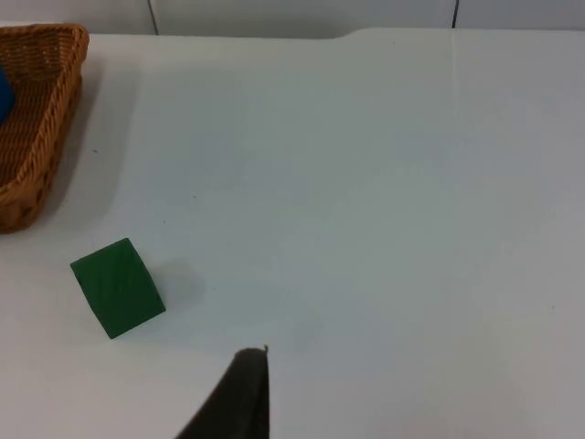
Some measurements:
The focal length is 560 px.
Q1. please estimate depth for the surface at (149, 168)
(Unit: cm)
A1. 58.0 cm

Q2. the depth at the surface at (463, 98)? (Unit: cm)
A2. 62.4 cm

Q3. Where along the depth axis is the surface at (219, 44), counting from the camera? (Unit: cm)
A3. 72.4 cm

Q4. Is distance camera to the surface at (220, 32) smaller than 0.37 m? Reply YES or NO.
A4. NO

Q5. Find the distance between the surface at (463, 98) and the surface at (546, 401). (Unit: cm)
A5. 35.2 cm

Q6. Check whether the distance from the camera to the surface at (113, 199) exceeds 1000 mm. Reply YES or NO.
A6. NO

